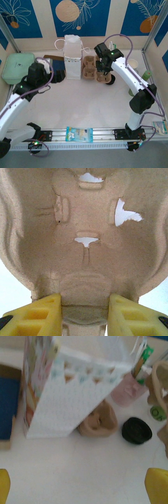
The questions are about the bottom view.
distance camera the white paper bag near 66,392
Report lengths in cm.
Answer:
~24.8 cm
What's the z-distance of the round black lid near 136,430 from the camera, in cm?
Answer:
~50.1 cm
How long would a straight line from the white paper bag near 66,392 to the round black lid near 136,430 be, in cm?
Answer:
~32.8 cm
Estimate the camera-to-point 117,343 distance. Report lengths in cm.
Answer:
~23.5 cm
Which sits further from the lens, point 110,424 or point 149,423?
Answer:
point 149,423
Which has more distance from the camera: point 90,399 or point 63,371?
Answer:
point 90,399
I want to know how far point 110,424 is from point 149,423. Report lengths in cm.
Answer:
~23.6 cm
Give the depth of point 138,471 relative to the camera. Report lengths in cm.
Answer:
~47.0 cm
